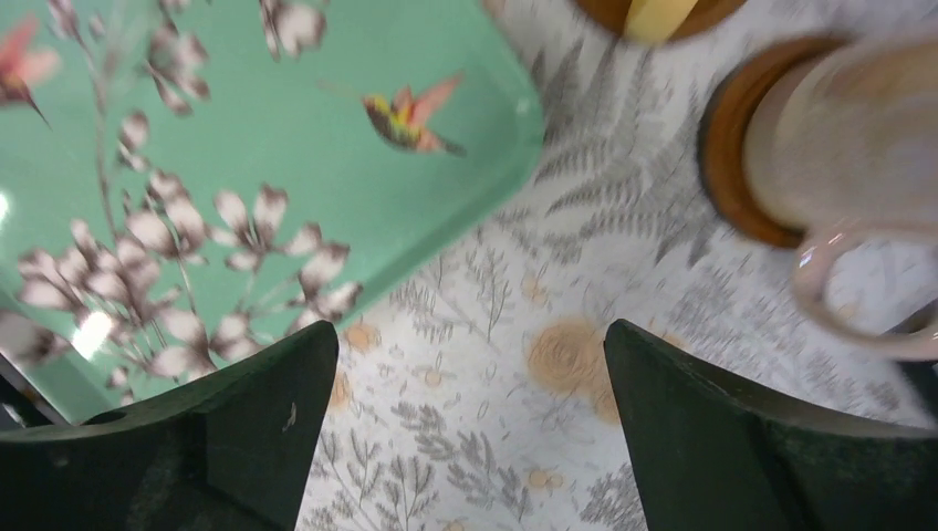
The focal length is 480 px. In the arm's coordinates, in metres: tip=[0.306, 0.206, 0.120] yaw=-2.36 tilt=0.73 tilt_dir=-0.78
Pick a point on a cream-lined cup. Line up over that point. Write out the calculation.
Cream-lined cup: at (842, 133)
Spot straight below the gripper: (475, 273)
Offset right in the picture ≈ 0.141 m
Offset up in the picture ≈ 0.064 m
Picture right, in the arm's axes = (cos(yaw), sin(yaw)) = (cos(-2.36), sin(-2.36)) = (-0.710, -0.704)
Picture up, in the arm's axes = (-sin(yaw), cos(yaw)) = (0.704, -0.710)
Move = offset right × picture right + offset up × picture up = 0.141 × (-0.710, -0.704) + 0.064 × (0.704, -0.710) = (-0.055, -0.145) m
New position = tip + move = (0.306, 0.206) + (-0.055, -0.145) = (0.251, 0.061) m
Distance to move = √((-0.055)² + (-0.145)²) = 0.155 m
Lined up to begin with (within 0.02 m)? 0.155 ≥ 0.02, so no
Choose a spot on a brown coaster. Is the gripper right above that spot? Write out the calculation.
Brown coaster: at (743, 87)
Spot straight below the gripper: (475, 273)
Offset right in the picture ≈ 0.135 m
Offset up in the picture ≈ 0.095 m
Picture right, in the arm's axes = (cos(yaw), sin(yaw)) = (cos(-2.36), sin(-2.36)) = (-0.710, -0.704)
Picture up, in the arm's axes = (-sin(yaw), cos(yaw)) = (0.704, -0.710)
Move = offset right × picture right + offset up × picture up = 0.135 × (-0.710, -0.704) + 0.095 × (0.704, -0.710) = (-0.029, -0.162) m
New position = tip + move = (0.306, 0.206) + (-0.029, -0.162) = (0.277, 0.044) m
Distance to move = √((-0.029)² + (-0.162)²) = 0.165 m
Lined up (within 0.02 m)? 0.165 ≥ 0.02, so no
